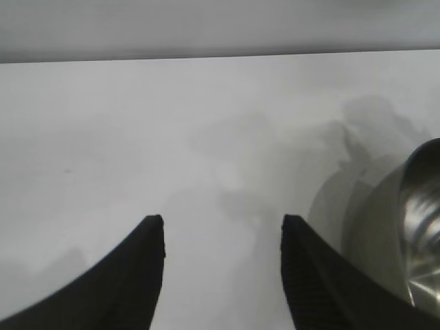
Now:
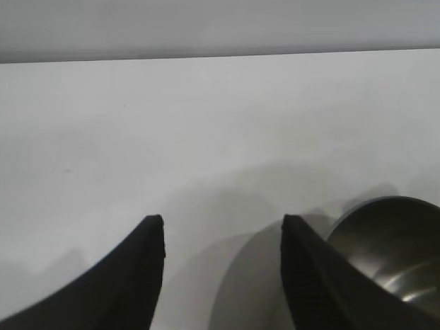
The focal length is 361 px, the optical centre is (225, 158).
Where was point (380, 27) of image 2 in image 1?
[378, 25]
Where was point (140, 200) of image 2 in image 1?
[140, 199]
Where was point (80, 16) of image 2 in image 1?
[78, 16]
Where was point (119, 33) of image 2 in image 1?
[118, 33]
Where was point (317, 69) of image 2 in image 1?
[316, 68]
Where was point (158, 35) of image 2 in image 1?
[157, 35]
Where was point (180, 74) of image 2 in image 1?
[179, 73]
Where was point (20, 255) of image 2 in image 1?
[20, 255]
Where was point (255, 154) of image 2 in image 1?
[254, 153]
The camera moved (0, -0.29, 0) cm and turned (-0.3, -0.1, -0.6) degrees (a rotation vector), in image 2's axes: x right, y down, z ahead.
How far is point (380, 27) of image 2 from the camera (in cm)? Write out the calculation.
Match in image 1: (378, 25)
Lens distortion: small
With the camera's turn undone = (378, 25) rotated by (0.3, 0.1, 0.6) degrees = (380, 24)
Disparity in y = 24 - 27 = -3 px, too small to triangulate
Estimated depth ≈ 49.9 cm
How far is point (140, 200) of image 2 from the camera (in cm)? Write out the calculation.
Match in image 1: (140, 199)
Lens distortion: small
With the camera's turn undone = (140, 199) rotated by (0.3, 0.1, 0.6) degrees = (140, 196)
Disparity in y = 196 - 200 = -4 px, too small to triangulate
Estimated depth ≈ 27.6 cm
